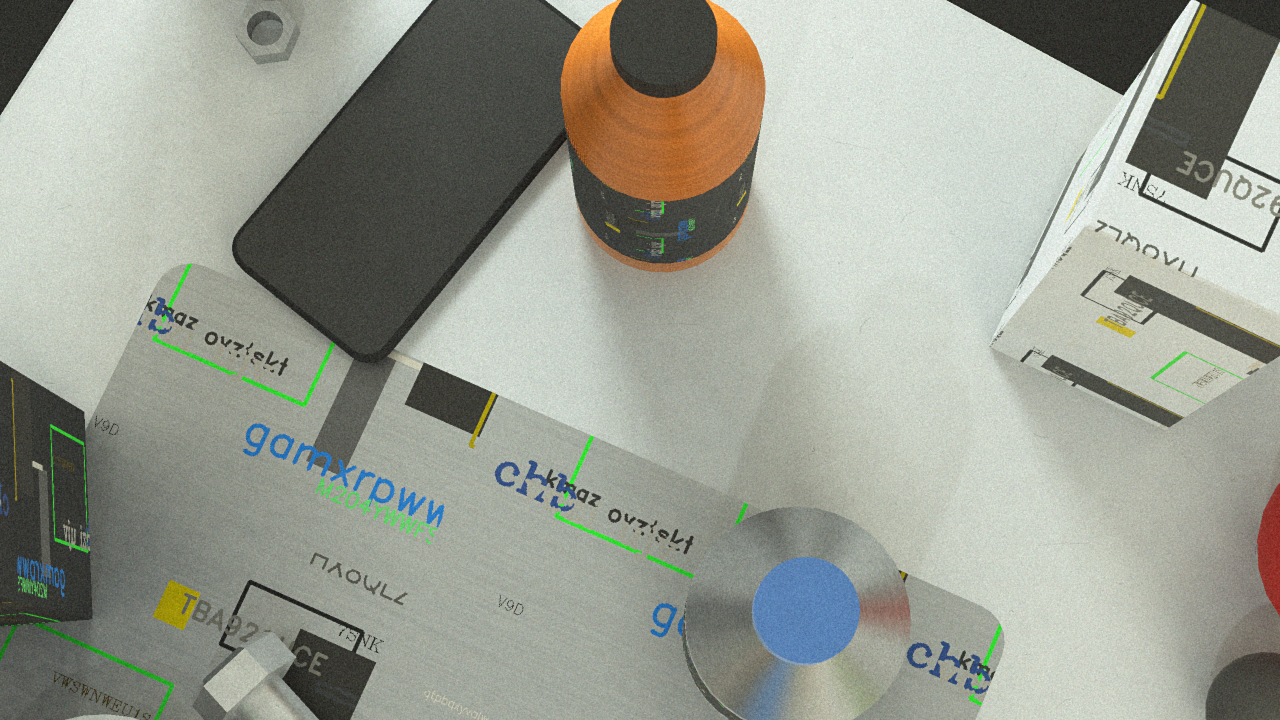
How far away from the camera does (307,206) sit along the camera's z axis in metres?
0.807

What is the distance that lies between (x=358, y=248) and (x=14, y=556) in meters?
0.170

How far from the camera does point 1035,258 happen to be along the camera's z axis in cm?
77.7

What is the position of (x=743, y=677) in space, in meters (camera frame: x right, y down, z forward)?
(0.030, 0.093, 0.681)

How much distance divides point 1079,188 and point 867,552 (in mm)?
135

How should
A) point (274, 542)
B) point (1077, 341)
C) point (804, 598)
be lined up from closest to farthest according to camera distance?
1. point (804, 598)
2. point (1077, 341)
3. point (274, 542)

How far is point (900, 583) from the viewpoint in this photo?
2.281ft

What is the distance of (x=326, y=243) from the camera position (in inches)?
31.69

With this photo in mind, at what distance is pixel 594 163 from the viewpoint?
694 mm

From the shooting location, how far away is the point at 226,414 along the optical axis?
80.3cm

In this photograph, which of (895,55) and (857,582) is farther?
(895,55)

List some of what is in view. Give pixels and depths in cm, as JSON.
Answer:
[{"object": "phone", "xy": [413, 171], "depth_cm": 80.9}]

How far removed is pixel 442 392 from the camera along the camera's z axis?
0.804m

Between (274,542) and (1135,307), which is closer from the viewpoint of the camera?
(1135,307)

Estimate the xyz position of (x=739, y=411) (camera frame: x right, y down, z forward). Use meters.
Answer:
(0.034, 0.018, 0.802)

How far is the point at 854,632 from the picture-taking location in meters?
0.653

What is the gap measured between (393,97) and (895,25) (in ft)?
0.590

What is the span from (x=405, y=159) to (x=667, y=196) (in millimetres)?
142
